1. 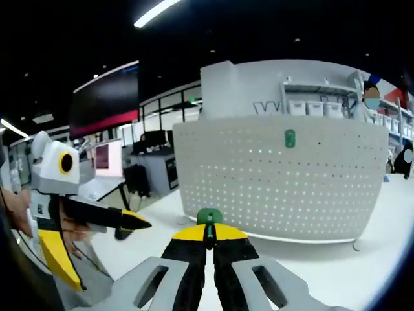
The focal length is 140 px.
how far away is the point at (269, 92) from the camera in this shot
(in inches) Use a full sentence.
The estimated depth of the point at (269, 92) from the camera is 90.7 inches.

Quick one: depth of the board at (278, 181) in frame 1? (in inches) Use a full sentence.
The estimated depth of the board at (278, 181) in frame 1 from the camera is 12.7 inches.

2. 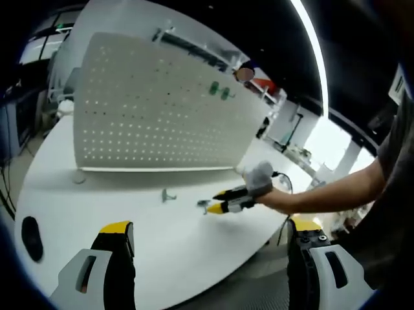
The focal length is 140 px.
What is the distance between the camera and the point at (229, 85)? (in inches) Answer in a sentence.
The distance from the camera to the point at (229, 85) comes out to 15.8 inches.

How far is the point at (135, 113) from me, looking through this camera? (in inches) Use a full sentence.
Relative to the camera, the point at (135, 113) sits at a depth of 11.9 inches.

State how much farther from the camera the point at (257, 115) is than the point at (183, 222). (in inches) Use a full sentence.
The point at (257, 115) sits deeper in the scene than the point at (183, 222), by 10.0 inches.

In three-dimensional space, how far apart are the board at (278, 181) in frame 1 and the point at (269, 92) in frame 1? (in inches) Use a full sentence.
The real-world distance between the board at (278, 181) in frame 1 and the point at (269, 92) in frame 1 is approximately 103.6 inches.

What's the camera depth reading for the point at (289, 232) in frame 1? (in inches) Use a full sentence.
The range from the camera to the point at (289, 232) in frame 1 is 12.9 inches.

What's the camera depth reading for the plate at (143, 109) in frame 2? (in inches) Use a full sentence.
The distance from the camera to the plate at (143, 109) in frame 2 comes out to 12.1 inches.

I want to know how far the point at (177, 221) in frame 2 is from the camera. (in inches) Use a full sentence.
In camera coordinates, the point at (177, 221) in frame 2 has a depth of 12.4 inches.

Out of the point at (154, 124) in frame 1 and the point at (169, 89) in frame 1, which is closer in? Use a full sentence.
Out of the point at (154, 124) in frame 1 and the point at (169, 89) in frame 1, closest to the camera is the point at (169, 89) in frame 1.

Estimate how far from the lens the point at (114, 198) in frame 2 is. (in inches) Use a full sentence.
Along the camera's viewing axis, the point at (114, 198) in frame 2 is 11.0 inches out.

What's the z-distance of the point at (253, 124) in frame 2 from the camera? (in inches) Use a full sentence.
The distance from the camera to the point at (253, 124) in frame 2 is 23.6 inches.

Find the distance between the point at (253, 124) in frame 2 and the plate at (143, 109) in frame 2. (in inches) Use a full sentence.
The point at (253, 124) in frame 2 and the plate at (143, 109) in frame 2 are 18.6 inches apart.

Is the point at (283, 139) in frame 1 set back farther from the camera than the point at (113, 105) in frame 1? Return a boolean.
false

